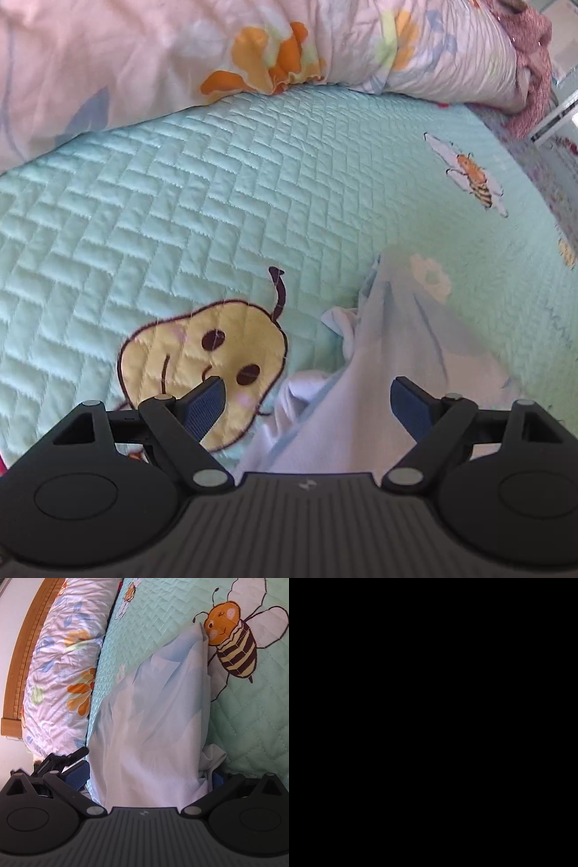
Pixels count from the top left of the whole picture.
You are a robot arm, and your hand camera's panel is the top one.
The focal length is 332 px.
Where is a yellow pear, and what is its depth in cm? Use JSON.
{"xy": [206, 360], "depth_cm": 16.6}
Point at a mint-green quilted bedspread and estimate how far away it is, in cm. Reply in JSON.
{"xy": [179, 200], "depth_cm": 19.6}
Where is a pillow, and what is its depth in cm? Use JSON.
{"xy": [134, 58], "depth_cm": 14.4}
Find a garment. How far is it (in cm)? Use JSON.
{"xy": [401, 356], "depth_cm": 19.9}
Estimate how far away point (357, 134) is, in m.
0.328
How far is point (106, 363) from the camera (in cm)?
14.0
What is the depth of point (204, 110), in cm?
23.8
